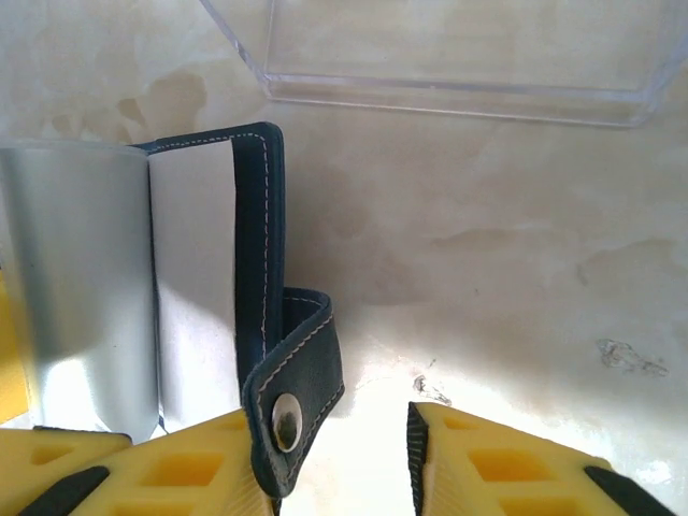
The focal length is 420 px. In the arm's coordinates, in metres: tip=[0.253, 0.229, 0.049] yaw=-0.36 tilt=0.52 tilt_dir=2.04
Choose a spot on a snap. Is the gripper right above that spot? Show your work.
Snap: pixel (285, 417)
Spot straight below the gripper: (347, 422)
Gap right in the image ≈ -0.004 m
Gap up in the image ≈ 0.009 m
Image right, in the arm's axes = (cos(yaw), sin(yaw)) = (cos(-0.36), sin(-0.36)) = (0.936, -0.352)
Image up, in the arm's axes = (-sin(yaw), cos(yaw)) = (0.352, 0.936)
Move = gap right × image right + gap up × image up = -0.004 × (0.936, -0.352) + 0.009 × (0.352, 0.936) = (-0.001, 0.010) m
New position = tip + move = (0.253, 0.229) + (-0.001, 0.010) = (0.252, 0.239) m
Distance to move = √((-0.001)² + 0.010²) = 0.010 m
Lined up (within 0.02 m)? 0.010 < 0.02, so yes
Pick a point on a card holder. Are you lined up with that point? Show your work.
Card holder: pixel (258, 246)
Spot straight below the gripper: (347, 422)
Gap right in the image ≈ -0.026 m
Gap up in the image ≈ 0.038 m
Image right, in the arm's axes = (cos(yaw), sin(yaw)) = (cos(-0.36), sin(-0.36)) = (0.936, -0.352)
Image up, in the arm's axes = (-sin(yaw), cos(yaw)) = (0.352, 0.936)
Move = gap right × image right + gap up × image up = -0.026 × (0.936, -0.352) + 0.038 × (0.352, 0.936) = (-0.011, 0.045) m
New position = tip + move = (0.253, 0.229) + (-0.011, 0.045) = (0.242, 0.274) m
Distance to move = √((-0.011)² + 0.045²) = 0.046 m
Lined up (within 0.02 m)? 0.046 ≥ 0.02, so no
